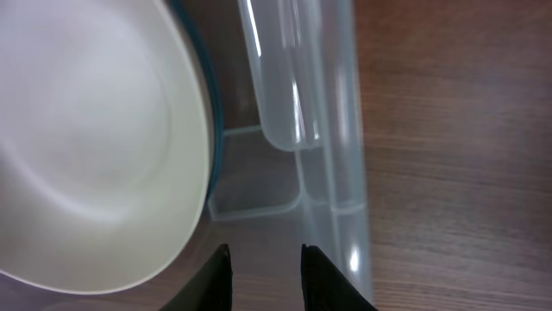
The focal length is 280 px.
Looking at this photo, what's the depth of the spot at column 321, row 151 in millimeters? A rough figure will do. -> Depth: 208 millimetres.
Now find how far the spot at column 252, row 150 is from the spot at column 242, row 209. (in millimeters) A rough figure will do. -> Around 50 millimetres.
Please identify which of the spot at column 526, row 275 and the spot at column 135, row 225 is nearest the camera. -> The spot at column 135, row 225, I think.
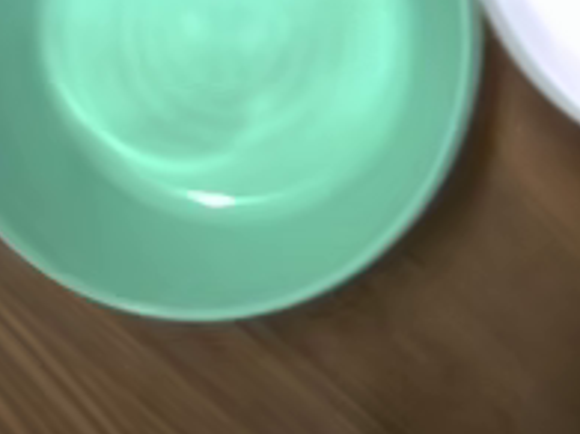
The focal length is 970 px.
Looking at this photo, what's the depth of the spot at column 569, row 63 in millimeters? A rough figure will do. -> Depth: 238 millimetres.
Now find how far the spot at column 185, row 405 is from the spot at column 423, row 96. (in millimeters) A rough figure will do. -> Around 113 millimetres.
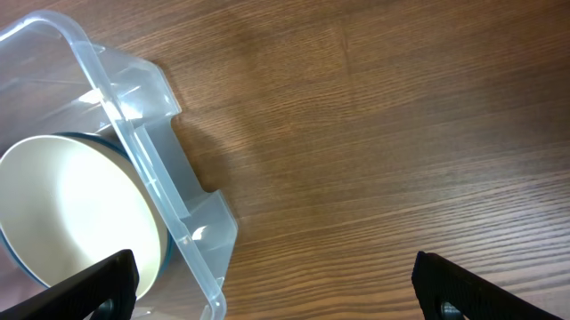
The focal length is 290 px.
Looking at this photo, what's the depth of the spot at column 253, row 130 in millimeters? A rough figure will do. -> Depth: 335 millimetres.
Now find how far the spot at column 27, row 280 is from the spot at column 461, row 175. (in millimeters) A rough figure will do. -> Around 603 millimetres.
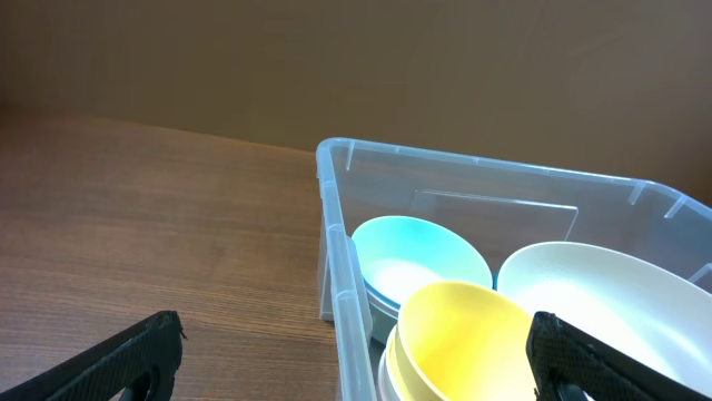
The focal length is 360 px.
Looking at this photo, what's the depth of the spot at column 392, row 204 in millimeters? A rough figure will do. -> Depth: 354 millimetres.
Now find how far the spot at column 287, row 181 is from the spot at column 91, row 284. (in millimeters) A rough figure will do. -> Around 264 millimetres.
